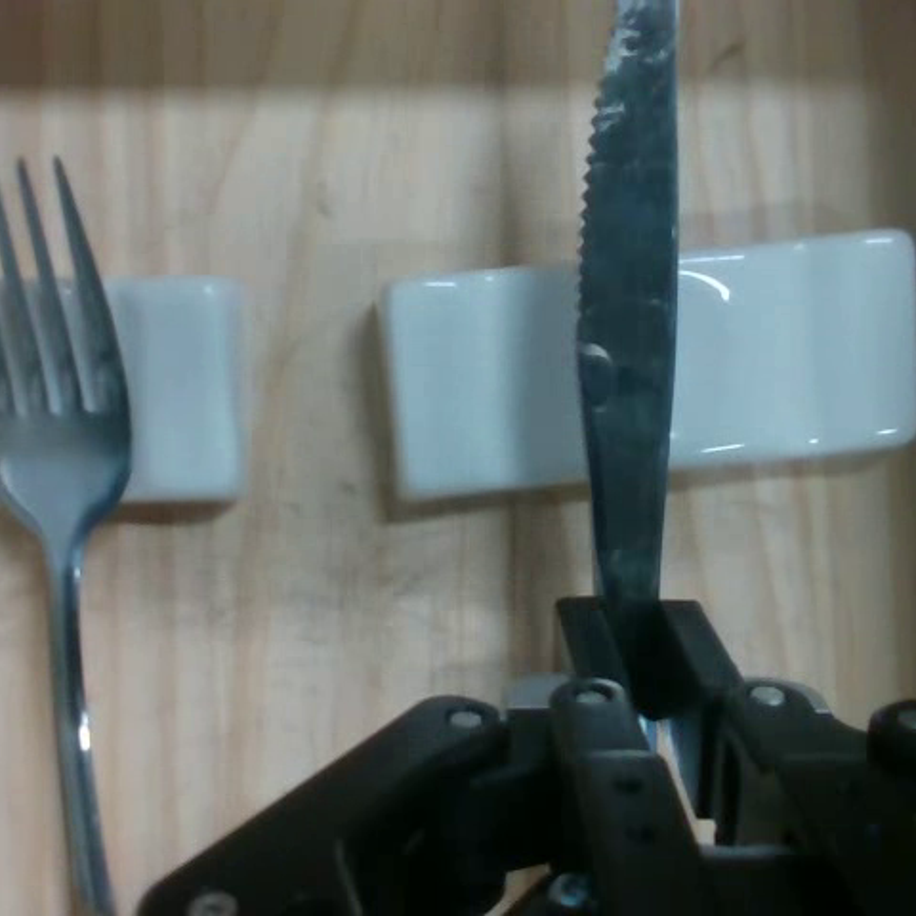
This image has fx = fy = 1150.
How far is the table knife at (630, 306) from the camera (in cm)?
17.8
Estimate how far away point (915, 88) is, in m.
0.243
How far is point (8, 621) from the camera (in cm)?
22.9
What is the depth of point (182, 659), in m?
0.232
